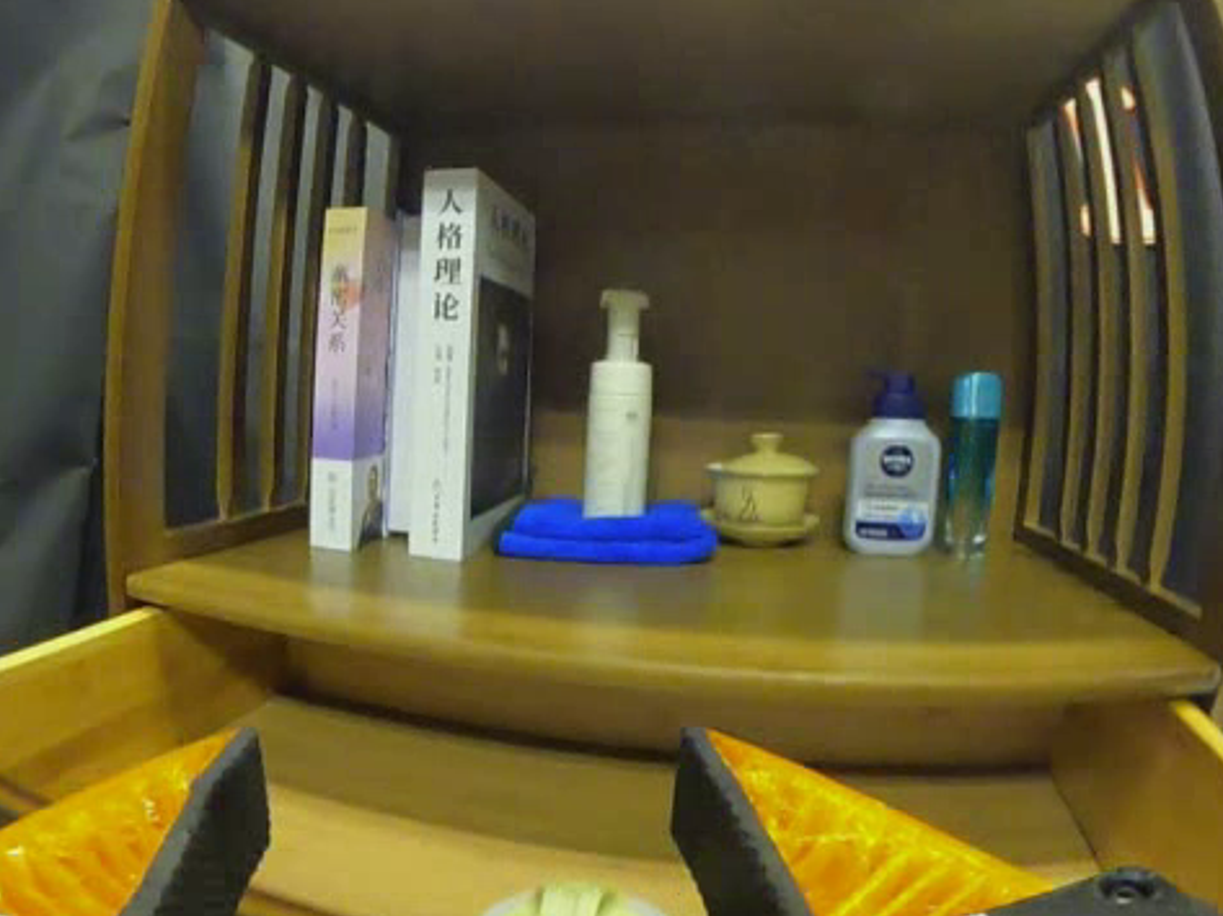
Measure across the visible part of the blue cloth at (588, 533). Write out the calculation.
Physical size ≈ 12.7 cm
Endpoints: (502, 533), (712, 533)
Size in pixels = 712 - 502 = 210 px
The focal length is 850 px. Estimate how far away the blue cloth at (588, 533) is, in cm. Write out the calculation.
Depth = focal length * physical size / size in pixels = 850 * 12.7 / 210 = 51.4 cm
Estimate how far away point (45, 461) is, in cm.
87.6
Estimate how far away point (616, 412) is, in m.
0.561
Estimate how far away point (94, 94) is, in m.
0.989
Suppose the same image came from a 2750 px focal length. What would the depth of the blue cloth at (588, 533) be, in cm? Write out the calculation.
Depth = focal length * physical size / size in pixels = 2750 * 12.7 / 210 = 166.3 cm
